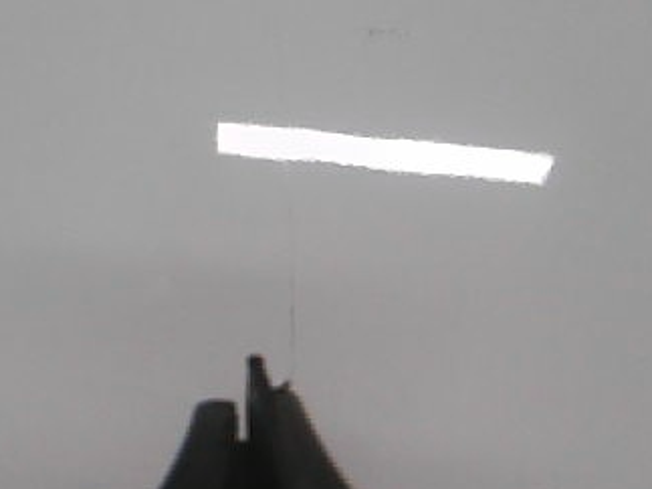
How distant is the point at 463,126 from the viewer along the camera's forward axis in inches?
12.49

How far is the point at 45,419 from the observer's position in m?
0.32

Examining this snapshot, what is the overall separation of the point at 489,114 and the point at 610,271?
0.06 metres

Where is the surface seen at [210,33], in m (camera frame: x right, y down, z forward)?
(-0.037, -0.068, 0.315)

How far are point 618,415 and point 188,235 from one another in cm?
14.4

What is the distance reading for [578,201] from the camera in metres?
0.32

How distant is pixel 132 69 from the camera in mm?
315

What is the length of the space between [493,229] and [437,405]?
0.06 meters

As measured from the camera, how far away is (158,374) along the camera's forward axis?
0.32 m

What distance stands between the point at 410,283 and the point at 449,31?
8.1cm

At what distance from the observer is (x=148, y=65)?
1.034 feet

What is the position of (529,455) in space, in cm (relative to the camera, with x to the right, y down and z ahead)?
(6.2, 6.5, 31.9)

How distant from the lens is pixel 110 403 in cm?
31.8

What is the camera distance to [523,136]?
12.50 inches

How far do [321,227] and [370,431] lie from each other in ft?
0.22

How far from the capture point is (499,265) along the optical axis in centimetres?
31.8

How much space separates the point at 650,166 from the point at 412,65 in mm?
79

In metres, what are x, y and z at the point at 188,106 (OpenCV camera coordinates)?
(-0.044, -0.044, 0.316)
